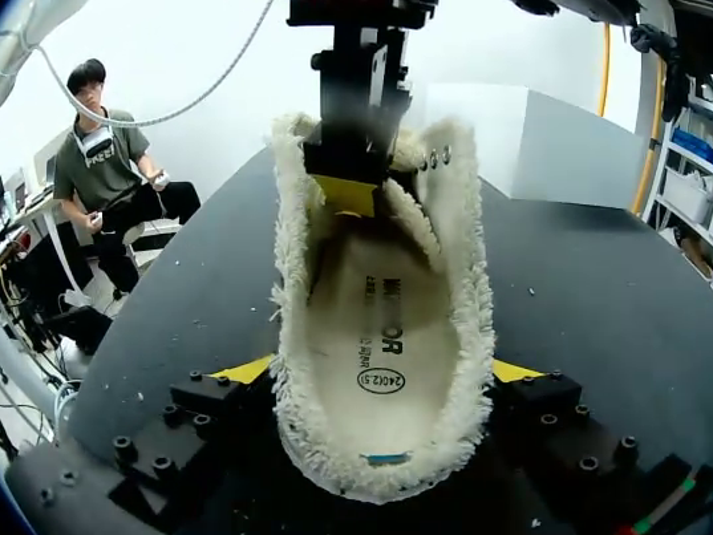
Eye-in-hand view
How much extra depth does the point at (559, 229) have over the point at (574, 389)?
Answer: 0.181 meters
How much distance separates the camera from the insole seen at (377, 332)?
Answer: 0.119 meters
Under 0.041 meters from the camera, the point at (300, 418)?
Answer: no
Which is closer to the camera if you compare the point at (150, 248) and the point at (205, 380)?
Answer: the point at (205, 380)
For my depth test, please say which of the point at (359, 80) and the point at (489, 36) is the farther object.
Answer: the point at (489, 36)
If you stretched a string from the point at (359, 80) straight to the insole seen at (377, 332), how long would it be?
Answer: 0.098 meters
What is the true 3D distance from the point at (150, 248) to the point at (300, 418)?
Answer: 2.208 meters
